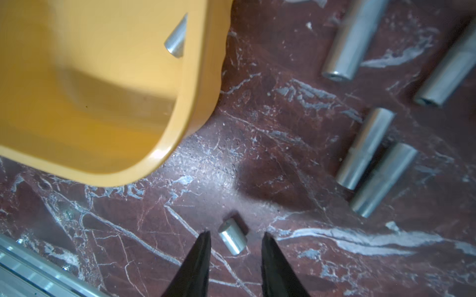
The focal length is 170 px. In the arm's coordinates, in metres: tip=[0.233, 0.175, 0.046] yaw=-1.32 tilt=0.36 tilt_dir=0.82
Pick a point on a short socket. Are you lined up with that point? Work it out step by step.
Short socket: at (232, 239)
Going straight down, the gripper lands at: (244, 205)
Offset right in the image ≈ -0.009 m
Offset up in the image ≈ -0.023 m
Image right, in the arm's axes = (cos(yaw), sin(yaw)) = (cos(-1.32), sin(-1.32)) = (0.248, -0.969)
Image up, in the arm's axes = (-sin(yaw), cos(yaw)) = (0.969, 0.248)
Move = offset right * image right + offset up * image up = -0.009 * (0.248, -0.969) + (-0.023) * (0.969, 0.248) = (-0.025, 0.003) m
Target = tip + move = (0.233, 0.175) + (-0.025, 0.003) = (0.208, 0.178) m
Distance to move = sqrt((-0.025)^2 + 0.003^2) = 0.025 m
Lined up (within 0.02 m)? 0.025 >= 0.02, so no
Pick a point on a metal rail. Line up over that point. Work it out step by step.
Metal rail: at (38, 272)
Going straight down, the gripper lands at: (244, 205)
Offset right in the image ≈ -0.265 m
Offset up in the image ≈ -0.121 m
Image right, in the arm's axes = (cos(yaw), sin(yaw)) = (cos(-1.32), sin(-1.32)) = (0.248, -0.969)
Image up, in the arm's axes = (-sin(yaw), cos(yaw)) = (0.969, 0.248)
Move = offset right * image right + offset up * image up = -0.265 * (0.248, -0.969) + (-0.121) * (0.969, 0.248) = (-0.183, 0.227) m
Target = tip + move = (0.233, 0.175) + (-0.183, 0.227) = (0.050, 0.402) m
Distance to move = sqrt((-0.183)^2 + 0.227^2) = 0.292 m
Lined up before the move (within 0.02 m)? 0.292 >= 0.02, so no
